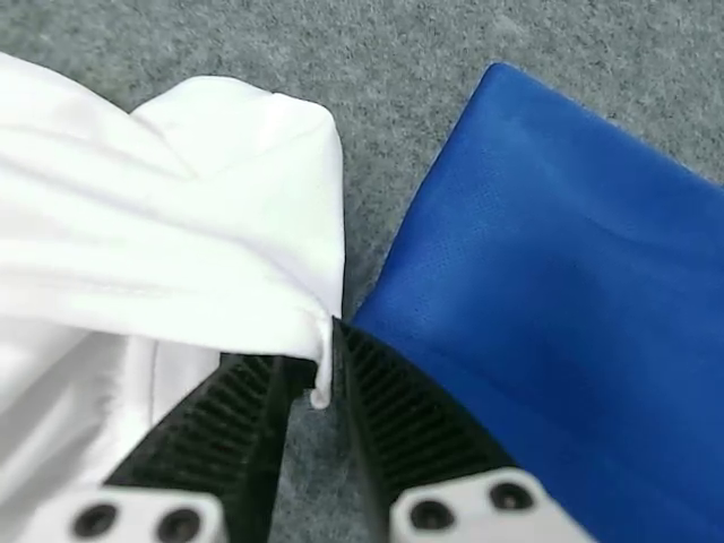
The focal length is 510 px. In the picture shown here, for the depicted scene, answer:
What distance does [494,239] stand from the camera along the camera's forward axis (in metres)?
0.16

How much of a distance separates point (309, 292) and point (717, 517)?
0.13 m

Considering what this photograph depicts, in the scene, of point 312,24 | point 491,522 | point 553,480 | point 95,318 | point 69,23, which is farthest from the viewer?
point 312,24

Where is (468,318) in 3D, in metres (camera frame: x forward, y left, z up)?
(0.149, -0.033, -0.016)

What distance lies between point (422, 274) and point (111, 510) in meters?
0.10

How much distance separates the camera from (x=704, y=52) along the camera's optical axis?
23.8 cm

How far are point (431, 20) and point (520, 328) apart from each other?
0.13 metres

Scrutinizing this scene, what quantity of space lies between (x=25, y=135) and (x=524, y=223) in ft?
0.47

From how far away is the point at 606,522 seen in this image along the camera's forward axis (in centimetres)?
14.5

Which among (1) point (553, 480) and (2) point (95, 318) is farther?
(1) point (553, 480)

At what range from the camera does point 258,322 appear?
0.13 meters

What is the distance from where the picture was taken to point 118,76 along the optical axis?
0.17m

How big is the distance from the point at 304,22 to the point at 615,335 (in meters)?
0.15

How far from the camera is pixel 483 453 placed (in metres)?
0.09

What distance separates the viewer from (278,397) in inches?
4.14

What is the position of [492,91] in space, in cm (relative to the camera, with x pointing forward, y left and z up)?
(18.4, -4.9, 6.2)

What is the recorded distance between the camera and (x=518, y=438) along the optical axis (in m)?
0.15

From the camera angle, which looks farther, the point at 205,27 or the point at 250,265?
the point at 205,27

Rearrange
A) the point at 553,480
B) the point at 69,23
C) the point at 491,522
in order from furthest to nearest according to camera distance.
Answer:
the point at 69,23 > the point at 553,480 > the point at 491,522

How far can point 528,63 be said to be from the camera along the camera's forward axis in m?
0.21

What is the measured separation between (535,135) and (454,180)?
0.111 ft

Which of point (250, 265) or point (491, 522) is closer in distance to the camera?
point (491, 522)

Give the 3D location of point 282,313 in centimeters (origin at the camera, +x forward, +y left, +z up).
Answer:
(12.9, 1.9, -1.2)
